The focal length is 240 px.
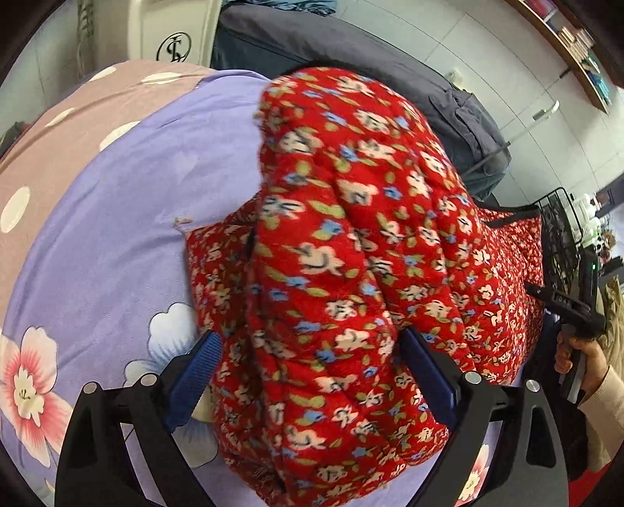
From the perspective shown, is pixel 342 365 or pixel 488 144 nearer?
pixel 342 365

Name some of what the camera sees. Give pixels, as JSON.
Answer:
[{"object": "red floral quilted garment", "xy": [351, 250]}, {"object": "lilac flowered bedsheet", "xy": [109, 242]}]

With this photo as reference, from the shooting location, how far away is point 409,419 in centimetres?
8.9

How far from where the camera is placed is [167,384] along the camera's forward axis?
0.067 metres

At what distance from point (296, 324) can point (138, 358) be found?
6.10 inches

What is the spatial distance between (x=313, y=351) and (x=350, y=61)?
37.77 inches

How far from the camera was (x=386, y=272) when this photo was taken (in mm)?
101

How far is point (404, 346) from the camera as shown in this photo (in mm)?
100

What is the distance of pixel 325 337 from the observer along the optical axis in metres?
0.087

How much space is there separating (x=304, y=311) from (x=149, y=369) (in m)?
0.154

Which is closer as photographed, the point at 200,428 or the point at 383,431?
the point at 383,431

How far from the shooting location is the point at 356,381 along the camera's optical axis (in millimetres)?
91

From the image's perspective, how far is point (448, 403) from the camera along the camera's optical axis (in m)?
0.063

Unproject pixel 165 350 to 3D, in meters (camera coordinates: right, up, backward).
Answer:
(-0.115, -0.071, -0.155)

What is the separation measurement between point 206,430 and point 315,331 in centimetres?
14.1

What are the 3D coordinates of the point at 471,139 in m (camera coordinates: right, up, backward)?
(0.524, 0.399, -0.578)

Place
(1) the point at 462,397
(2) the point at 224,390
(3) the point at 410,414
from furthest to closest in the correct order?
(2) the point at 224,390 > (3) the point at 410,414 > (1) the point at 462,397

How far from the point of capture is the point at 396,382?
9.8cm
